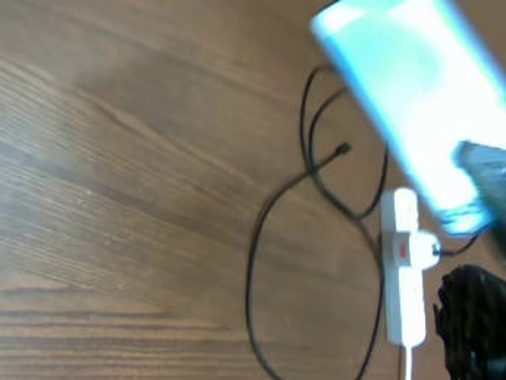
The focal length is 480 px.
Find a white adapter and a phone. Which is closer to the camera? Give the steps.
White adapter: at (409, 245), depth ~ 61.9 cm
Phone: at (439, 99), depth ~ 28.2 cm
Compare the depths: 28.2 < 61.9
Closer to the camera: phone
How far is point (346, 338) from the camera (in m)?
0.597
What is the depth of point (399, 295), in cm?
63.5
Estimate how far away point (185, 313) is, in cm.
46.7
